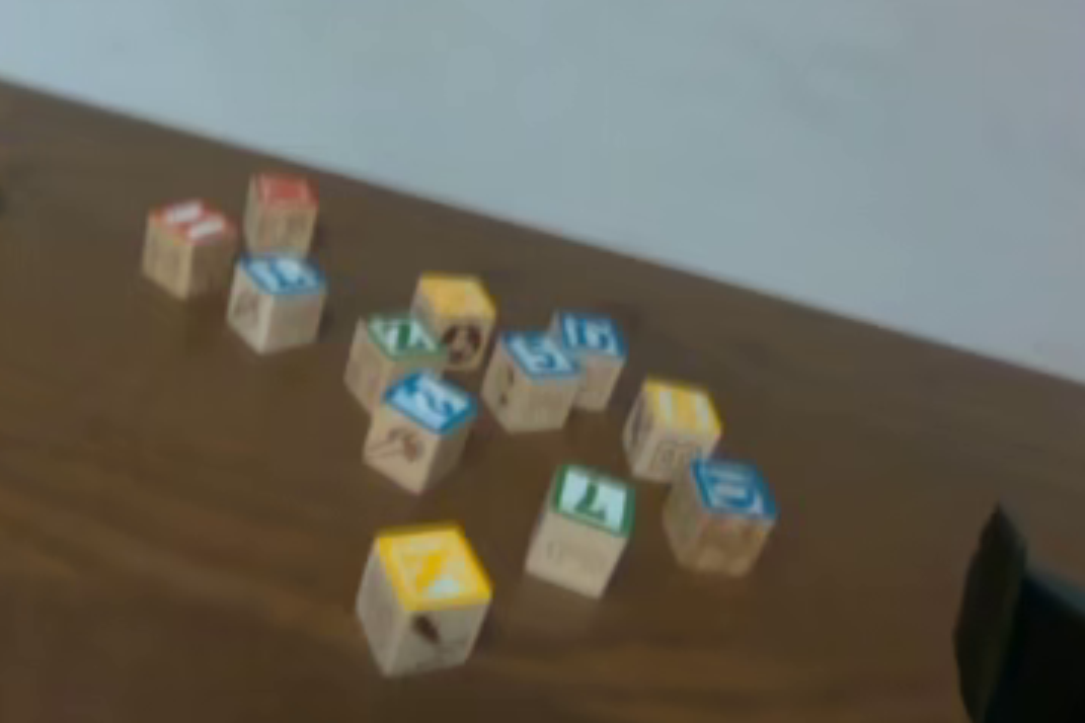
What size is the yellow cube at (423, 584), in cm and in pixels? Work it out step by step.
Actual size: about 4.3 cm
Opposite edges: (423, 527), (423, 669)
Size in pixels = 669 - 527 = 142 px
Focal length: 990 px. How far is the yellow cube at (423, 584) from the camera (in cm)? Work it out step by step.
Depth = focal length * actual size / size in pixels = 990 * 4.3 / 142 = 30.0 cm
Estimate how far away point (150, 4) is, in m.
0.569
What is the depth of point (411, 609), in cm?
29.1
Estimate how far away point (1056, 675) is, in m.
0.082
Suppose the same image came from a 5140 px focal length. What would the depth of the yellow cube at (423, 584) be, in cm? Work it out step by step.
Depth = focal length * actual size / size in pixels = 5140 * 4.3 / 142 = 155.6 cm
